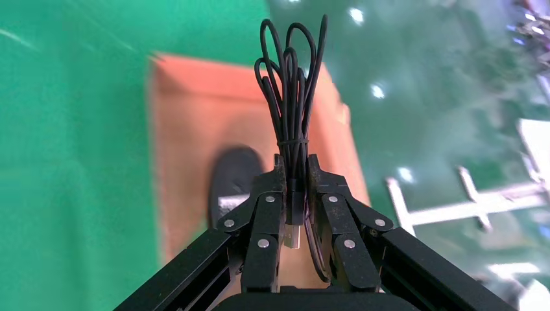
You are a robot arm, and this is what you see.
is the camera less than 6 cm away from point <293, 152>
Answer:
no
